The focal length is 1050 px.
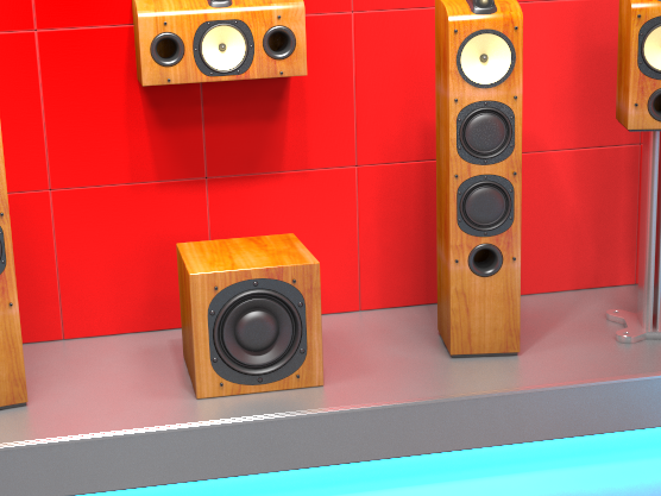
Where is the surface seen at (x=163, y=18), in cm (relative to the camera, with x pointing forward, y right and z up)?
(300, -48, 66)

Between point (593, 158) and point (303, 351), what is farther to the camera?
point (593, 158)

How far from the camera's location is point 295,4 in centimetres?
309

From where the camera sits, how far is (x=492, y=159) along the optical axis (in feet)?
9.92

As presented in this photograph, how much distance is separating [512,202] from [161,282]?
3.79 feet

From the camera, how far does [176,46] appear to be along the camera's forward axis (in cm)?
305

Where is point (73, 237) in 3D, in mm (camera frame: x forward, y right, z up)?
(3317, -823, 34)

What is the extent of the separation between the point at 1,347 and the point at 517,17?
1.67m

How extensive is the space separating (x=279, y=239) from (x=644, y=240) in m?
1.10

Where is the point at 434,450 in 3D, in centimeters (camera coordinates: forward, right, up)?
(291, 28, -54)

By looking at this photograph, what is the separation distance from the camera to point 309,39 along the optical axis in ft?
11.0

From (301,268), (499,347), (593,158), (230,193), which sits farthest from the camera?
(593,158)

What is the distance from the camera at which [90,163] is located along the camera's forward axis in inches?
129

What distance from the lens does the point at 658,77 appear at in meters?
3.07

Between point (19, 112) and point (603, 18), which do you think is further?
point (603, 18)

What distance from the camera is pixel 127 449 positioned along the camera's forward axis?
2.70 metres

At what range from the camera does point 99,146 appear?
3.27m

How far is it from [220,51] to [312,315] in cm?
83

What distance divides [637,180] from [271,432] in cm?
170

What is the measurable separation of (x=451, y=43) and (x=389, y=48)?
1.68 feet

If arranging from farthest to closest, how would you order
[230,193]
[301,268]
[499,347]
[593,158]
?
1. [593,158]
2. [230,193]
3. [499,347]
4. [301,268]

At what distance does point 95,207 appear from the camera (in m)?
3.31

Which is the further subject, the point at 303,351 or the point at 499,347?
the point at 499,347
